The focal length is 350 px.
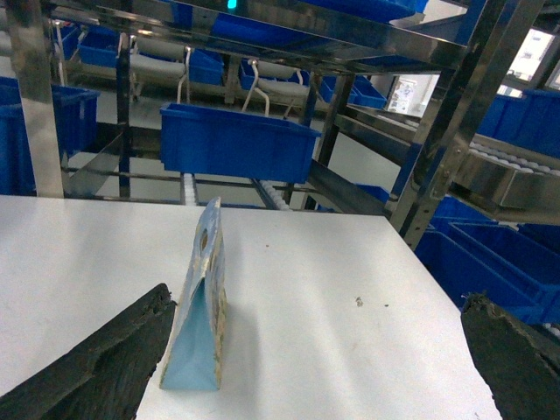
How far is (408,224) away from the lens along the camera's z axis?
0.83 metres

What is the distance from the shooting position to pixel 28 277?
424mm

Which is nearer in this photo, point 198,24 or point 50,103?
point 50,103

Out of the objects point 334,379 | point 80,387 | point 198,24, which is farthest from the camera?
point 198,24

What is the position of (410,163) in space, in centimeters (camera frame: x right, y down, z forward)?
(25.1, -11.2, 71.2)

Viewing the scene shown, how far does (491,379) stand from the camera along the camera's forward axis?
0.09 metres

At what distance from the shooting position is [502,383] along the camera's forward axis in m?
0.08

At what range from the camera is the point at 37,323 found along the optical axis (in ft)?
1.23

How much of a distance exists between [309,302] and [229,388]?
170 millimetres

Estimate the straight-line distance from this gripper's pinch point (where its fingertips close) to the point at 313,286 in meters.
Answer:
0.42

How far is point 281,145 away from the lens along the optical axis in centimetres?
107.0

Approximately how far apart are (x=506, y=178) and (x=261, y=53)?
2.325 feet

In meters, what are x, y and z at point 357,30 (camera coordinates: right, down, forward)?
(0.106, -0.283, 0.524)

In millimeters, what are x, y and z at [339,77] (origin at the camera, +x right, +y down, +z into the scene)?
(184, -500, 1240)

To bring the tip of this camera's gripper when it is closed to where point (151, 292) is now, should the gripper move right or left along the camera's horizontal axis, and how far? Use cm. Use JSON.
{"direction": "left", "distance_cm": 4.5}

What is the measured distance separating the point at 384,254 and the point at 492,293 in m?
0.71

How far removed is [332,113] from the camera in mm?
1308

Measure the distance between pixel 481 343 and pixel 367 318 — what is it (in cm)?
41.1

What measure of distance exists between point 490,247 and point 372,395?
1450 millimetres

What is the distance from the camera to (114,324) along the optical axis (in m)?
0.08

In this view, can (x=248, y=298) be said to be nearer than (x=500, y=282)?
Yes

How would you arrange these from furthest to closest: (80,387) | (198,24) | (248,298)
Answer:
1. (198,24)
2. (248,298)
3. (80,387)

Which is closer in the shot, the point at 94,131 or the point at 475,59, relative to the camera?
the point at 475,59

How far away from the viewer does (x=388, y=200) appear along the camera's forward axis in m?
0.77

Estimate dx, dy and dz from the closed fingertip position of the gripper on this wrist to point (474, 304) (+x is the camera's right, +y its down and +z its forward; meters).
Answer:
(0.043, 0.001, -0.005)

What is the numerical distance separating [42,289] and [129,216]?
176 mm

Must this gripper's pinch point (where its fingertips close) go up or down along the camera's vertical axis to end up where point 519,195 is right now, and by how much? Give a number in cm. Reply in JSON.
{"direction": "up", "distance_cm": 6.6}
